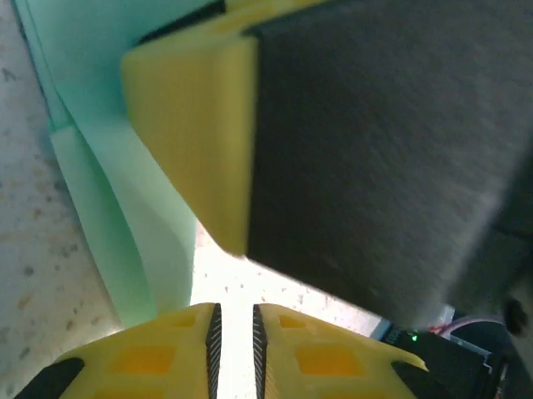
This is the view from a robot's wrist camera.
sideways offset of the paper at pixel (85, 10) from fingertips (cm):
left: 3.0
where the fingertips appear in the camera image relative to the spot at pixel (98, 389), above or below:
above
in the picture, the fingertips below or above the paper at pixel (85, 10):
below
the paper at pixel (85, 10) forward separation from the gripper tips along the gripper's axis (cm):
1.0
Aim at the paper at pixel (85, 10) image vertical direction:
up
